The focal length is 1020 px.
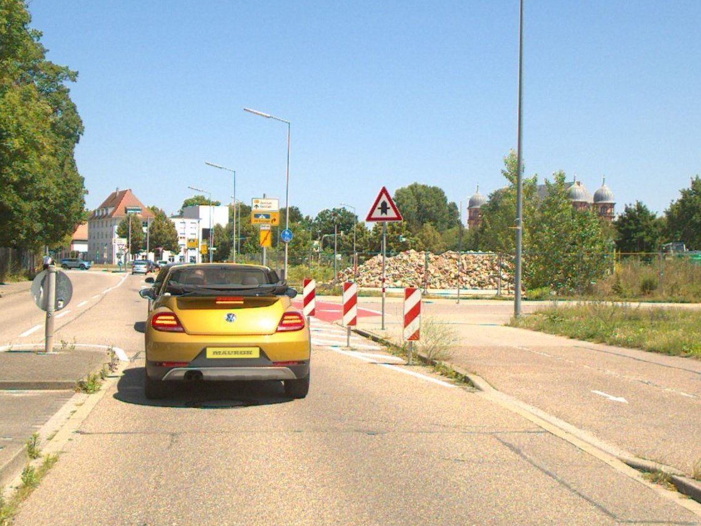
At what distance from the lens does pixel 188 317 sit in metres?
10.1

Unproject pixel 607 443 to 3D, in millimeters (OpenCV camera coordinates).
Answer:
(2148, 1446, 8653)

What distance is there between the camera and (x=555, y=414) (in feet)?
33.8

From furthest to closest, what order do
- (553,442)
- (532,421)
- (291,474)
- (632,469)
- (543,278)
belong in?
(543,278) → (532,421) → (553,442) → (632,469) → (291,474)

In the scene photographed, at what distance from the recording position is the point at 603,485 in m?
7.02

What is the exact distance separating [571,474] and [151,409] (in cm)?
462

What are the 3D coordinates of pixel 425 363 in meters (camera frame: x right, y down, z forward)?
(1.11, 1.42, 15.22)

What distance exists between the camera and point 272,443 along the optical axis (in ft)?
27.6

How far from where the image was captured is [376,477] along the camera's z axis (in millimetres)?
7156

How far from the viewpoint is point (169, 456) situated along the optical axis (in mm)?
7876

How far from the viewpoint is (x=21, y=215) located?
44453 mm

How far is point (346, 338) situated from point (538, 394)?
28.8ft

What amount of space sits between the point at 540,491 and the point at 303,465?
1.73 meters

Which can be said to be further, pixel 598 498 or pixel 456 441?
pixel 456 441

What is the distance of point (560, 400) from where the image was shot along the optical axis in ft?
36.3

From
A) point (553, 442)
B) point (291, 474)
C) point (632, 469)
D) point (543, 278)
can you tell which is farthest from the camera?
point (543, 278)

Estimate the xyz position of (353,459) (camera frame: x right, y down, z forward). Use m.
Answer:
(0.02, 1.44, 7.80)

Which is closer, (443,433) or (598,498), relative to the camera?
(598,498)

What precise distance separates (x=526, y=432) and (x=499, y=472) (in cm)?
183

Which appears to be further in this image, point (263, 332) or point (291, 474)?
point (263, 332)

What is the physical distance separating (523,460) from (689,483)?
132 centimetres

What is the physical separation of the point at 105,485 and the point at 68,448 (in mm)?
1466

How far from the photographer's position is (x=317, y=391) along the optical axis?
1073 cm
